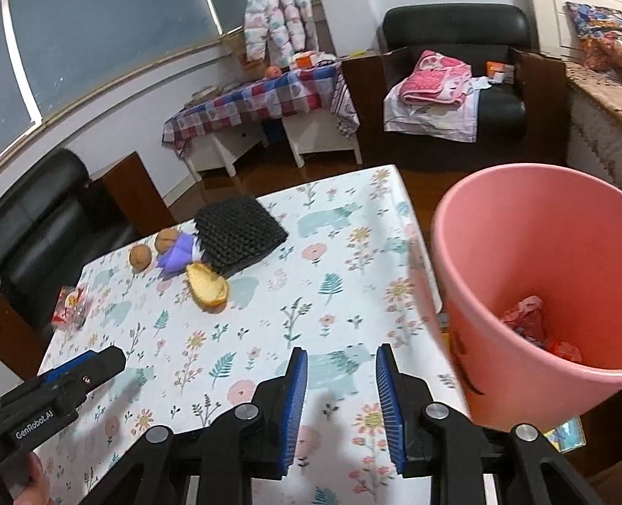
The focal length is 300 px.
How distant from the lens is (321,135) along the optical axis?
145.9 centimetres

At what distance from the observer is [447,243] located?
0.627 feet

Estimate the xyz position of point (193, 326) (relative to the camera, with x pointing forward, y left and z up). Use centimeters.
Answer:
(25.5, 10.8, -6.5)

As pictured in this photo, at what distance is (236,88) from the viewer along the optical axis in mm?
1577

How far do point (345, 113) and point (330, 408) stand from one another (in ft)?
4.194

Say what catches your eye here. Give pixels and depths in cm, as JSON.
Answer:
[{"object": "pink bin", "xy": [559, 293], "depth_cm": 26.0}]

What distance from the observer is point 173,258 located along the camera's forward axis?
30.7 cm

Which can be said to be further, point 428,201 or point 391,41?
point 391,41

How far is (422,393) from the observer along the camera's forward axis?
0.274 feet

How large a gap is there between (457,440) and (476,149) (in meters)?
1.251

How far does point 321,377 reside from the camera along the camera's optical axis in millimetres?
182

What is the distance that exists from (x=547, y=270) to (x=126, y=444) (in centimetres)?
45.3

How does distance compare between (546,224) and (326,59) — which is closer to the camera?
(546,224)

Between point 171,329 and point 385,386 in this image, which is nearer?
point 385,386

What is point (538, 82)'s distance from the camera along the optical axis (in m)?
0.723

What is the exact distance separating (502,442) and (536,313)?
309mm

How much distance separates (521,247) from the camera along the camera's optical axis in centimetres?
26.6

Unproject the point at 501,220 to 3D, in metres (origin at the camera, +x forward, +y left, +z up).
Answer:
(0.251, -0.184, 0.035)
